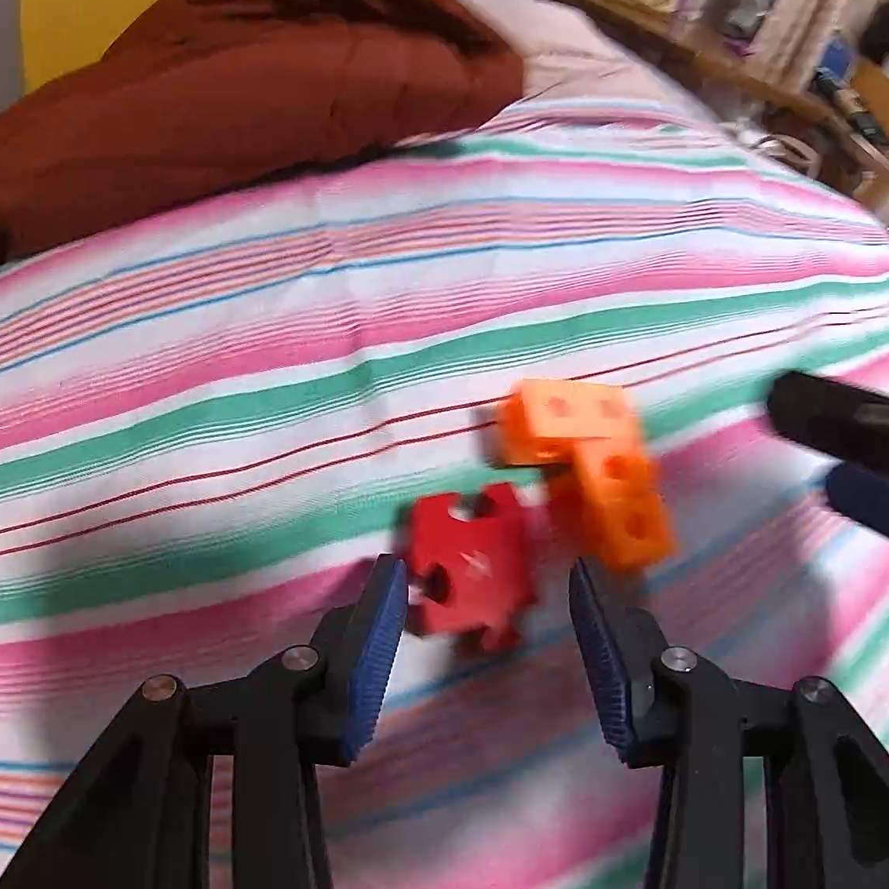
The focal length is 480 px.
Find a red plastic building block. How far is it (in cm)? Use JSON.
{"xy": [471, 571], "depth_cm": 12.3}
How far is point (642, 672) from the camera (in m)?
0.074
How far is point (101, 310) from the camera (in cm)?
14.1
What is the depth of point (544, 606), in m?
0.133
